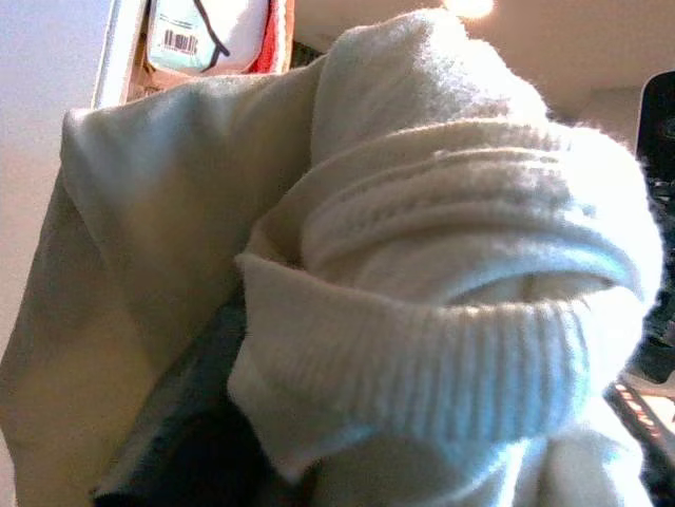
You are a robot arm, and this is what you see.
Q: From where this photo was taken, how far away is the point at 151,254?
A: 84 mm.
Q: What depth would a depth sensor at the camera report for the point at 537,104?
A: 65 mm.
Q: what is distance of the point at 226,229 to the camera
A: 84 mm.
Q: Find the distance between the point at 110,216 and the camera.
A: 83 mm.
